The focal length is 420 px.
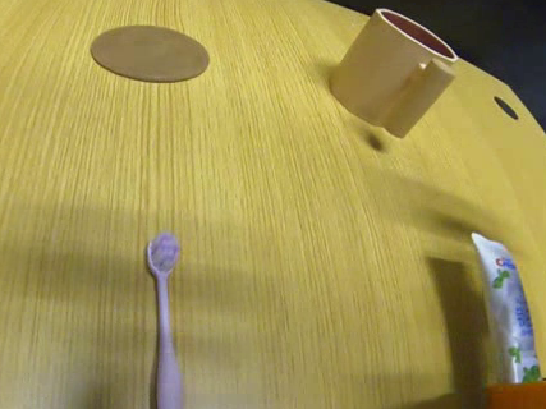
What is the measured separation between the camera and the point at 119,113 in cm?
23.8

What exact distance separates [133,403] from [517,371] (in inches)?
8.53

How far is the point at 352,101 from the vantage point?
1.096 feet

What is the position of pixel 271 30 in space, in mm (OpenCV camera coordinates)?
(10, -208, 395)

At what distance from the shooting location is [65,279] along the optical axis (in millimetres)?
161

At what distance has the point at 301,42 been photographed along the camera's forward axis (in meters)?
0.399

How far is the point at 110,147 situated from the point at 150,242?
0.072 meters

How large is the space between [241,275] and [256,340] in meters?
0.038

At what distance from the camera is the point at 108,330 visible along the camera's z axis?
0.507 feet

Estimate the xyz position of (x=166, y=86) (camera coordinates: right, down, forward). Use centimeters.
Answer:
(-6.8, -9.7, 27.1)

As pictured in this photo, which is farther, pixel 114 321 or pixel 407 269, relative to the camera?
pixel 407 269

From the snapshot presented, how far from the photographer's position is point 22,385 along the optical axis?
0.408 ft

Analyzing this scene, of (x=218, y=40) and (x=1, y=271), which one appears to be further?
(x=218, y=40)

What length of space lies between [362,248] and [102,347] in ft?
0.531

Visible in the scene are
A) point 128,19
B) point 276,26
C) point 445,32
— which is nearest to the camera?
point 128,19

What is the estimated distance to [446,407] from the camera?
203mm

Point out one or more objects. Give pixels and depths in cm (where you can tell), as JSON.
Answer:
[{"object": "round brown coaster", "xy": [148, 54], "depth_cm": 28.8}, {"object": "beige cup", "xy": [393, 72], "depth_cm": 29.7}, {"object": "pale pink toothbrush", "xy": [164, 401], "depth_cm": 14.2}, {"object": "tube", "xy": [510, 331]}]

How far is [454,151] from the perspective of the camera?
0.384 meters
